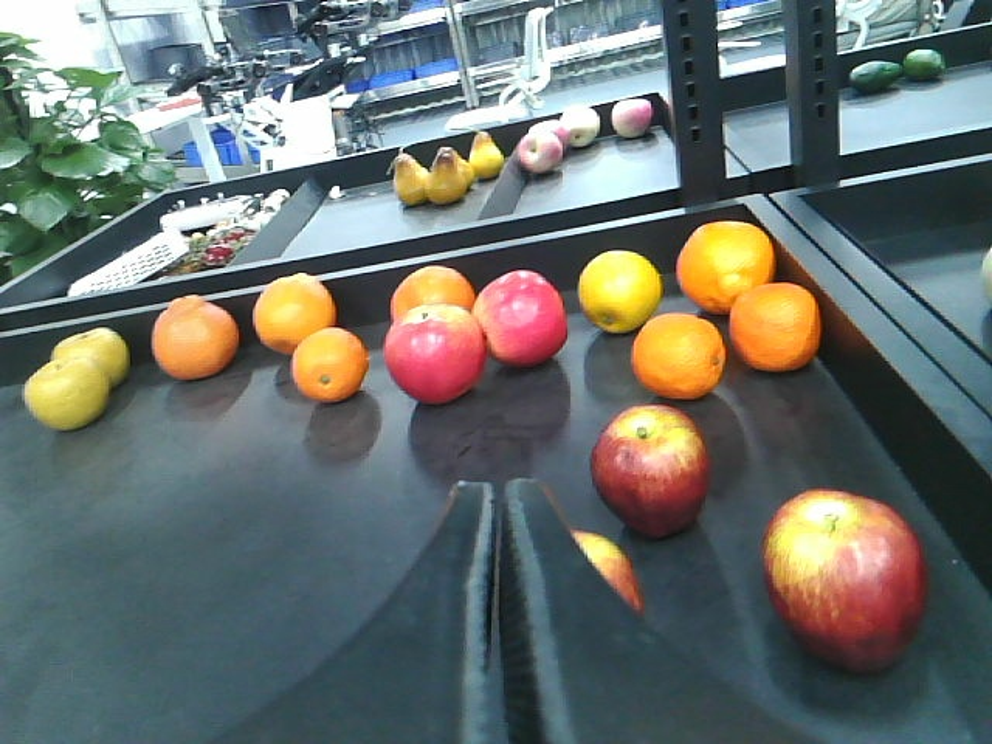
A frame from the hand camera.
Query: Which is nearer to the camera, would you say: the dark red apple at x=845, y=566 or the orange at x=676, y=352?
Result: The dark red apple
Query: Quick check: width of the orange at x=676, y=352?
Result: 0.074 m
